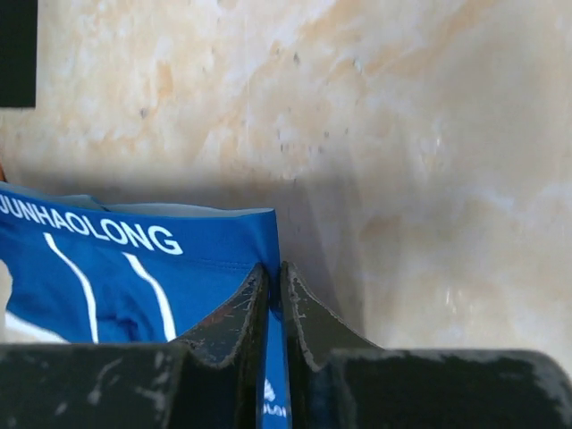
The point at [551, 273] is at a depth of 14.1 centimetres.
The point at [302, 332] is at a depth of 8.3 centimetres.
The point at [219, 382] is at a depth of 4.2 centimetres.
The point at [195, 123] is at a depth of 21.8 centimetres.
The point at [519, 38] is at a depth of 13.1 centimetres.
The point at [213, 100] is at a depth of 20.7 centimetres.
